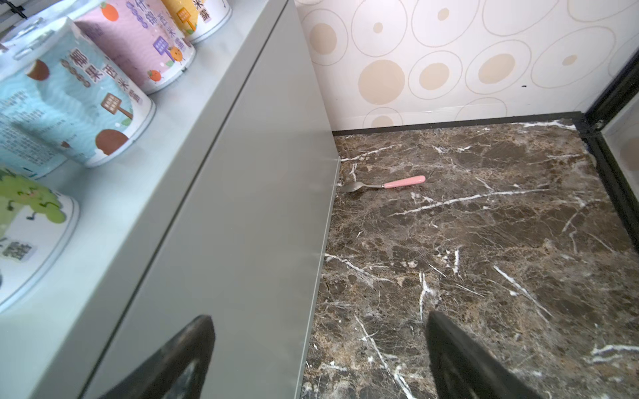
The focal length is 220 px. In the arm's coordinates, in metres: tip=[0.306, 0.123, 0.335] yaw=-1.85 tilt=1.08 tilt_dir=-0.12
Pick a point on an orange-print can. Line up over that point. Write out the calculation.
Orange-print can: pixel (200, 17)
Spot straight below the gripper: (375, 349)
Gap right in the image ~ -0.109 m
Gap up in the image ~ 0.260 m
Image right, in the arm's axes = (cos(yaw), sin(yaw)) = (cos(-1.85), sin(-1.85)) = (-0.276, -0.961)
Image up, in the arm's axes = (-sin(yaw), cos(yaw)) = (0.961, -0.276)
Move = gap right * image right + gap up * image up = -0.109 * (-0.276, -0.961) + 0.260 * (0.961, -0.276) = (0.280, 0.033) m
Goal = tip + move = (0.306, 0.123) + (0.280, 0.033) = (0.586, 0.156) m
Distance to move = sqrt(0.280**2 + 0.033**2) = 0.282 m
Lined up before the move (within 0.02 m)? 0.282 >= 0.02, so no
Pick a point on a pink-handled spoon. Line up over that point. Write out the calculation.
Pink-handled spoon: pixel (353, 186)
Spot straight below the gripper: (375, 349)
Gap right in the image ~ -0.005 m
Gap up in the image ~ 0.293 m
Image right, in the arm's axes = (cos(yaw), sin(yaw)) = (cos(-1.85), sin(-1.85)) = (-0.276, -0.961)
Image up, in the arm's axes = (-sin(yaw), cos(yaw)) = (0.961, -0.276)
Move = gap right * image right + gap up * image up = -0.005 * (-0.276, -0.961) + 0.293 * (0.961, -0.276) = (0.283, -0.076) m
Goal = tip + move = (0.306, 0.123) + (0.283, -0.076) = (0.589, 0.047) m
Distance to move = sqrt(0.283**2 + (-0.076)**2) = 0.293 m
Lined up before the move (within 0.02 m)? 0.293 >= 0.02, so no
